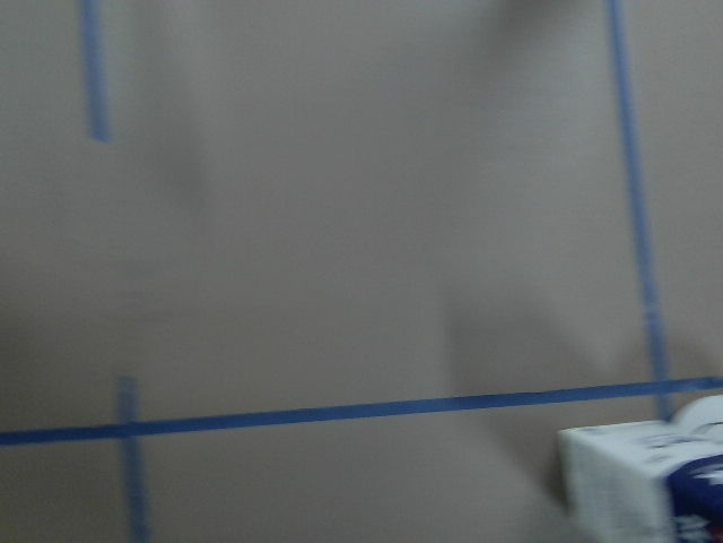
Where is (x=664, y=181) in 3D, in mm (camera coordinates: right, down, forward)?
(237, -73, 411)

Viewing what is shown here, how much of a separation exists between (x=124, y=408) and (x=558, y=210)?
1.156 ft

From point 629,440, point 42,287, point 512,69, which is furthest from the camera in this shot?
point 512,69

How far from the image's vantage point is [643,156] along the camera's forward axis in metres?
0.41

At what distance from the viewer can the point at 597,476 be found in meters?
0.35

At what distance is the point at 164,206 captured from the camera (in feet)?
1.25

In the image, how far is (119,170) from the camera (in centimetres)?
38.0

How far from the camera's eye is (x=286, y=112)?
1.281 ft

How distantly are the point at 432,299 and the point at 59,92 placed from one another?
0.31 meters

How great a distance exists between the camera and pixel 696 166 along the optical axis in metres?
0.41

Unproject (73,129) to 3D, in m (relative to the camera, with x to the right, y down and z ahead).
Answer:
(-0.208, -0.105, 0.379)

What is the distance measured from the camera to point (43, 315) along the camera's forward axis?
373mm

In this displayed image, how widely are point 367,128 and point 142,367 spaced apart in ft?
0.79

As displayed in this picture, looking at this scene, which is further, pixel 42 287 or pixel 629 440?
pixel 42 287

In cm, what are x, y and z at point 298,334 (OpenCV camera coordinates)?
(-4.6, 4.4, 38.6)

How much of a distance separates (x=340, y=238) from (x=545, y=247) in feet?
0.51

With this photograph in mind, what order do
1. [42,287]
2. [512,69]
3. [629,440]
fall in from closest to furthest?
1. [629,440]
2. [42,287]
3. [512,69]

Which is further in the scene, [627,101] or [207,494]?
[627,101]

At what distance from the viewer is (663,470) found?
29.1 centimetres

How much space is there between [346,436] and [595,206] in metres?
0.26

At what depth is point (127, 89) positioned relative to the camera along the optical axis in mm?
383

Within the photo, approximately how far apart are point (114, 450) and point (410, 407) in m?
0.21

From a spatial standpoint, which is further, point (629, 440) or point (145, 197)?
point (145, 197)
